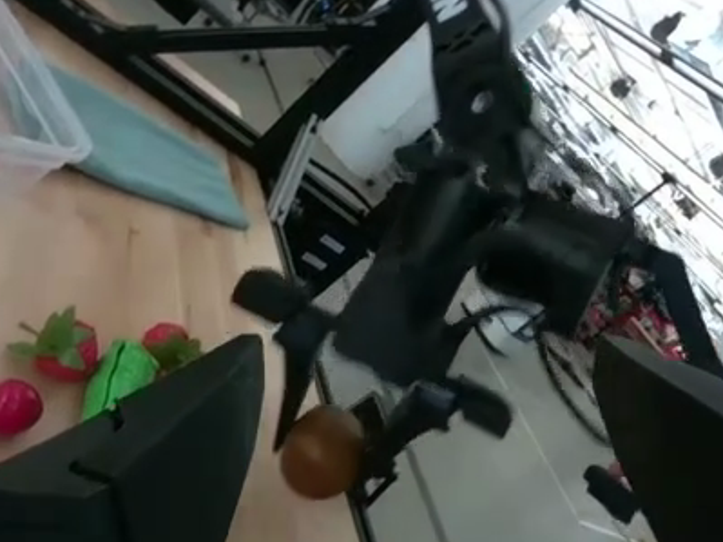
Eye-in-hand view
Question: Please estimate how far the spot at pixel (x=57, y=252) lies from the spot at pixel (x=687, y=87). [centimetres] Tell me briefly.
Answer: roughly 435.6 cm

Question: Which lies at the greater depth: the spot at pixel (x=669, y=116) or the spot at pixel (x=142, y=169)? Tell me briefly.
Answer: Looks like the spot at pixel (x=669, y=116).

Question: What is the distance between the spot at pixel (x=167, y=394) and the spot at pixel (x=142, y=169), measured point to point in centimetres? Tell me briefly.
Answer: Estimated: 43.5 cm.

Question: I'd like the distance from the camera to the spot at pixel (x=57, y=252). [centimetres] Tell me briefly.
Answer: I'd say 35.3 cm.

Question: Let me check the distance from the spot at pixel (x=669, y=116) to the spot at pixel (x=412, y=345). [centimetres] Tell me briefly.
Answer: I'd say 426.7 cm.

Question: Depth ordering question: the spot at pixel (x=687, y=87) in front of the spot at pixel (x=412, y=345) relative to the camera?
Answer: no

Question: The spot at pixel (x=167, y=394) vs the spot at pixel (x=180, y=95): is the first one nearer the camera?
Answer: yes

